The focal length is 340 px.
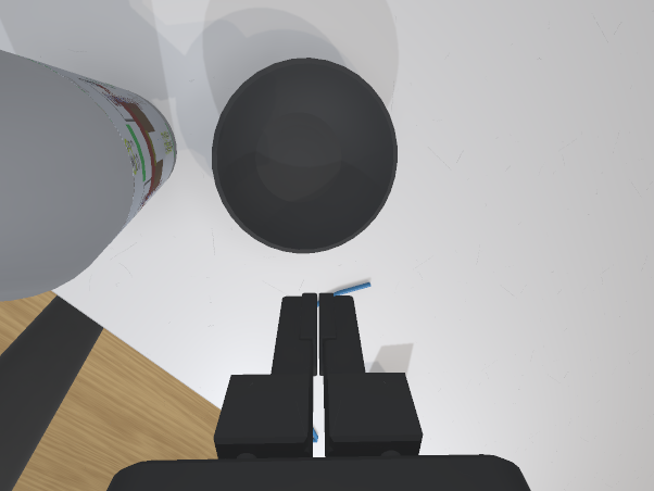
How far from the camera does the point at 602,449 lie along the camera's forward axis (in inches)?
21.24

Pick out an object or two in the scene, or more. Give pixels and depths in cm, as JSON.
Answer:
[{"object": "bowl", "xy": [304, 155], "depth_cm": 24.8}, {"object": "bottle", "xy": [57, 171], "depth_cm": 7.8}]

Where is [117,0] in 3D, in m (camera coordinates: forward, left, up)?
(0.192, 0.120, 0.141)

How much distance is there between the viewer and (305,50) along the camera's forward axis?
229mm

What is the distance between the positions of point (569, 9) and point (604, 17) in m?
0.04

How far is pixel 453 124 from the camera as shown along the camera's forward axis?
0.28 m

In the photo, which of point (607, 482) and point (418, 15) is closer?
point (418, 15)

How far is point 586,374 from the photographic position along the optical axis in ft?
1.50

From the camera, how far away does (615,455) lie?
0.56m

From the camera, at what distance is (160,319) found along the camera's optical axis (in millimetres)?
263

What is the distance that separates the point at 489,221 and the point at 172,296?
11.32 inches

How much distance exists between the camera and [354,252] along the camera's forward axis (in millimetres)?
292

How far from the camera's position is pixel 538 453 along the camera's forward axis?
489mm

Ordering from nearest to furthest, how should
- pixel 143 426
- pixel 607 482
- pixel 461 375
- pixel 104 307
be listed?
1. pixel 104 307
2. pixel 461 375
3. pixel 607 482
4. pixel 143 426

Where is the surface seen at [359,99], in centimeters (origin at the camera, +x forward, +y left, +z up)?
(22.2, -2.1, 9.6)

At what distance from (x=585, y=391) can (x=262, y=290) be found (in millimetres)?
480

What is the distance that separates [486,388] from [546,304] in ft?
0.40

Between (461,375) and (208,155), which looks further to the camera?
(461,375)
